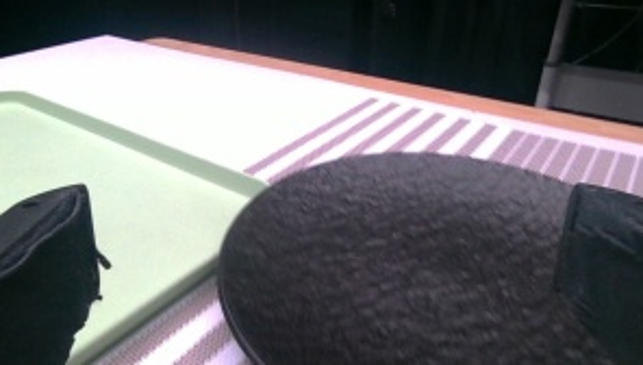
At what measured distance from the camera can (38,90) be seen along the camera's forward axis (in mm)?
497

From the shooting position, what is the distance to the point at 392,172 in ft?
0.989

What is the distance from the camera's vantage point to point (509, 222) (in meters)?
0.265

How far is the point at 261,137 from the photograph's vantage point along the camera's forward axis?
0.391m

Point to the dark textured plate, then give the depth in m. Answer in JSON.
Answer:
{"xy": [409, 268], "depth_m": 0.235}

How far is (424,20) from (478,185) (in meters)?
1.556

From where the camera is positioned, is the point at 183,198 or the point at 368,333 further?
the point at 183,198

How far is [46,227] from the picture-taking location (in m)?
0.072

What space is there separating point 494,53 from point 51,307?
1804mm

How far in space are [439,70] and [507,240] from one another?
1603 mm

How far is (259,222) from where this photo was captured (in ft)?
0.810

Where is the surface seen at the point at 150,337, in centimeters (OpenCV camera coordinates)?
(-7.5, 6.8, 20.4)

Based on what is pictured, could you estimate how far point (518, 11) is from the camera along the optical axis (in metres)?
1.612

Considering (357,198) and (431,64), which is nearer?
(357,198)

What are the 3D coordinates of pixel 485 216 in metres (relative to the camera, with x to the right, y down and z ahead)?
(0.090, 0.018, 0.271)

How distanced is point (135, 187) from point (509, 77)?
1654 millimetres

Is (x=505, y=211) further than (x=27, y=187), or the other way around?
(x=27, y=187)

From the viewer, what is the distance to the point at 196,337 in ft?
0.672
